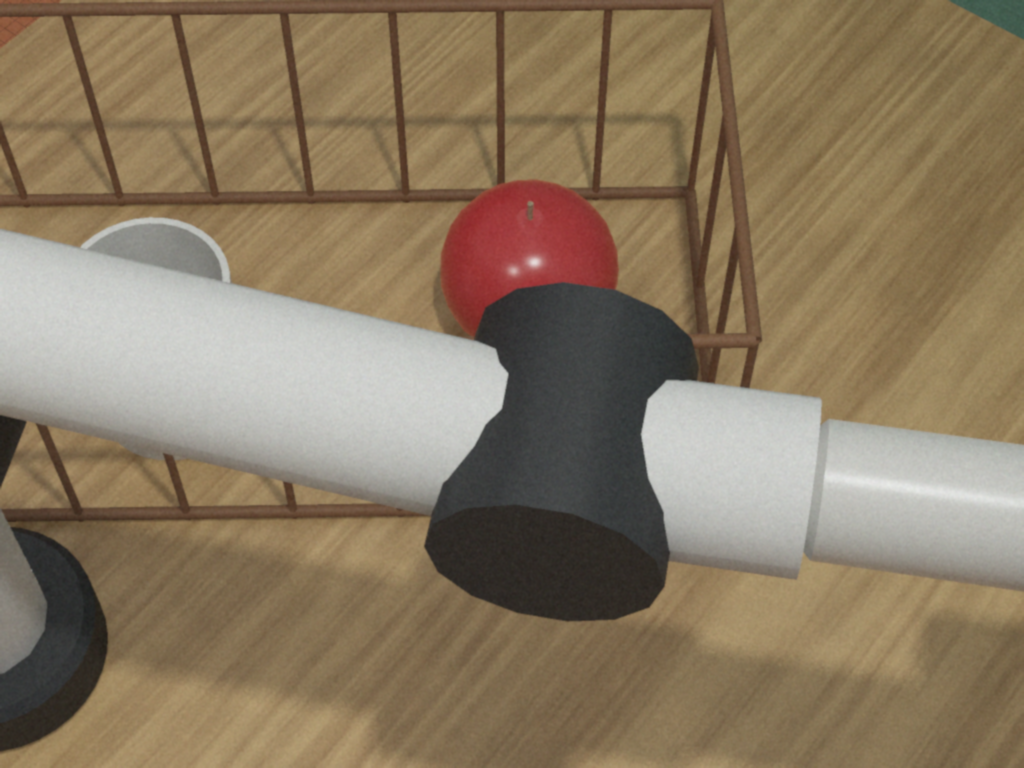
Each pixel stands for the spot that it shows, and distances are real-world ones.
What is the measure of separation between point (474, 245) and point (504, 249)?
0.015 m

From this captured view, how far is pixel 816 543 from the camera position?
484 mm

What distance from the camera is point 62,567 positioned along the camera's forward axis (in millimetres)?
719

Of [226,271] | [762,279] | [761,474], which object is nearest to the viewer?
[761,474]

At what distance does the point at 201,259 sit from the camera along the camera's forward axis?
0.764m

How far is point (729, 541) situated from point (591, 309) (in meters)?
0.075

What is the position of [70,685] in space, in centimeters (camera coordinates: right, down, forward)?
(-17.7, 12.1, 70.1)

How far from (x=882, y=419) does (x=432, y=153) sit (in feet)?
0.857

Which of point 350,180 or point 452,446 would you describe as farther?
point 350,180

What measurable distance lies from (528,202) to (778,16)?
25.1 cm

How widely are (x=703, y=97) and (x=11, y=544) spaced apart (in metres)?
0.367

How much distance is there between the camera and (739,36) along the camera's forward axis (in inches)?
36.50

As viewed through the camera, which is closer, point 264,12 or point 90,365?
point 90,365

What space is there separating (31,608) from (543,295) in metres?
0.293

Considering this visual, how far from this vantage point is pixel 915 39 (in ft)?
3.040

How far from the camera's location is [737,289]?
83.9 cm

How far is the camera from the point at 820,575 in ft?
2.484

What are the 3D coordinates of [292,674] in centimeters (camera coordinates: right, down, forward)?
(-9.2, 12.1, 73.2)

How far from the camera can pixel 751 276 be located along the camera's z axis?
2.214 feet

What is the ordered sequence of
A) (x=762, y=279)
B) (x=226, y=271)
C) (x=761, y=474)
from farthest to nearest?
(x=762, y=279)
(x=226, y=271)
(x=761, y=474)

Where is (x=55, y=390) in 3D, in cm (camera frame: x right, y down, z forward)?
(-12.6, 0.2, 48.4)

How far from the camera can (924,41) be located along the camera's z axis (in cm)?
92.6

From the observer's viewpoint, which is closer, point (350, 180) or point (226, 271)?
point (226, 271)
